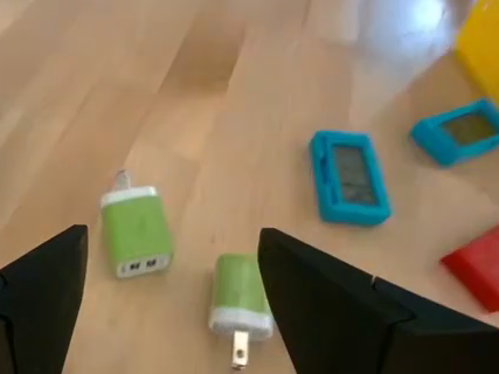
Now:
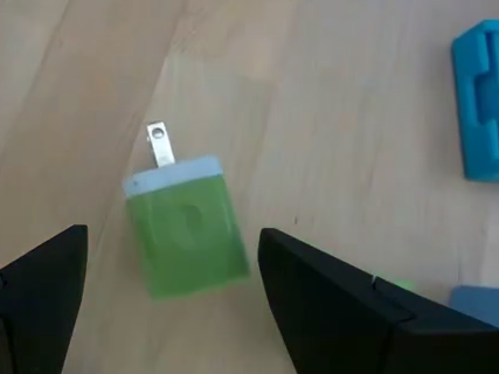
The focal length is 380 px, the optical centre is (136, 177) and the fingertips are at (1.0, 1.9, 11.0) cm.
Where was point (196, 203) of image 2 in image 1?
[142, 210]
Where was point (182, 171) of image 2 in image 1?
[135, 192]
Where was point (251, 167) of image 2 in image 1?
[184, 207]
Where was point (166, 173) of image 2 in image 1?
[125, 192]
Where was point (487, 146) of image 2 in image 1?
[327, 197]
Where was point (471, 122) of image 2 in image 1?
[320, 184]
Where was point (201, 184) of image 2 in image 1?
[146, 200]
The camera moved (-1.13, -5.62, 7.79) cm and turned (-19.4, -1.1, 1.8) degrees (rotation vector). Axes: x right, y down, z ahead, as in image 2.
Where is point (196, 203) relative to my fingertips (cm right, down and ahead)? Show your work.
Same point in image 1: (142, 210)
Lens distortion: small
Corrected for the turn = (142, 210) rotated by (19.4, 1.1, -1.8) degrees = (149, 79)
Disparity in y = 79 - 203 = -124 px
Pixels from centre = 79 - 177 = -98 px
Depth = (focal length * move down - pixels from centre * move ahead) / disparity = (380 * (-5.62) - (-98) * 7.79) / (-124) = (-2135.6 - (-763.42)) / (-124) = -1372.18 / (-124) = 11.1 cm
Right of the camera = (x - centre x) * depth / focal length = (196 - 136) * 11.1 / 380 = 1.8 cm
Down from the camera = (y - centre y) * depth / focal length = (203 - 177) * 11.1 / 380 = 0.8 cm
Offset = (right, down, depth) - fingertips = (1.8, 0.8, 11.1) - (1.0, 1.9, 11.0) = (0.8, -1.1, 0.1) cm
Between the fingers? maybe
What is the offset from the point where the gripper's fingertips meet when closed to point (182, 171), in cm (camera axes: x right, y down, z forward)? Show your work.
Same point in image 1: (135, 192)
Lens distortion: small
Corrected for the turn = (135, 192) rotated by (19.4, 1.1, -1.8) degrees = (141, 60)
Disparity in y = 60 - 171 = -111 px
Pixels from centre = 60 - 177 = -117 px
Depth = (focal length * move down - pixels from centre * move ahead) / disparity = (380 * (-5.62) - (-117) * 7.79) / (-111) = (-2135.6 - (-911.43)) / (-111) = -1224.17 / (-111) = 11.0 cm
Right of the camera = (x - centre x) * depth / focal length = (182 - 136) * 11.0 / 380 = 1.3 cm
Down from the camera = (y - centre y) * depth / focal length = (171 - 177) * 11.0 / 380 = -0.2 cm
Offset = (right, down, depth) - fingertips = (1.3, -0.2, 11.0) - (1.0, 1.9, 11.0) = (0.3, -2.1, 0.0) cm
Between the fingers? no
